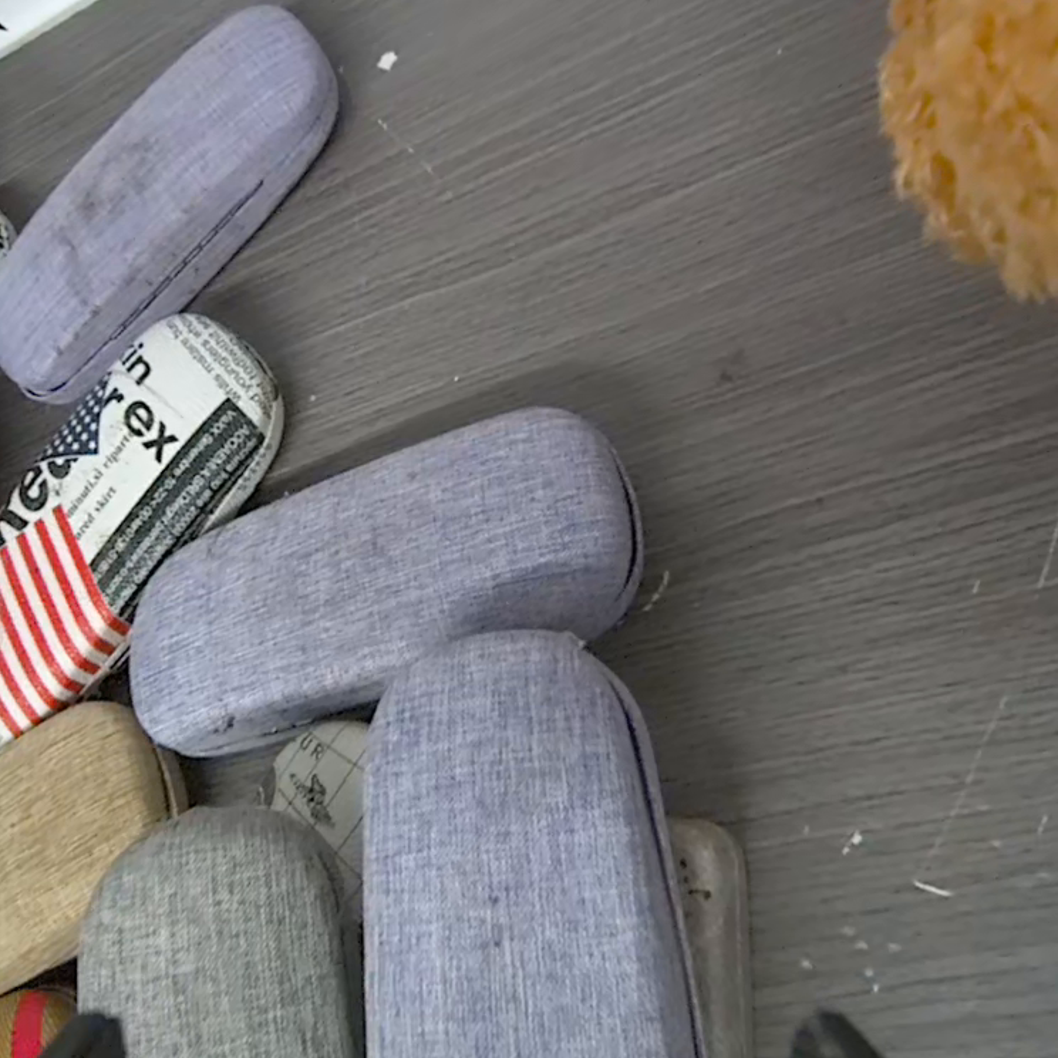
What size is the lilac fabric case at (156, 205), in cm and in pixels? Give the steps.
Real size ~ 15.3 cm
Opposite edges: (7, 372), (310, 36)
Size in the image = sqrt((310 - 7)**2 + (372 - 36)**2) = 452 px
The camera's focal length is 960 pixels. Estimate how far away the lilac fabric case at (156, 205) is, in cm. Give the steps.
Distance = focal length * real size / size in the image = 960 * 15.3 / 452 = 32.5 cm
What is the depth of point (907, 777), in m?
0.219
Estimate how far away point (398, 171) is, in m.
0.334
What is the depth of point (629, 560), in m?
0.236
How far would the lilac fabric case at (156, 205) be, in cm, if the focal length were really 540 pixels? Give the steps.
Distance = focal length * real size / size in the image = 540 * 15.3 / 452 = 18.3 cm
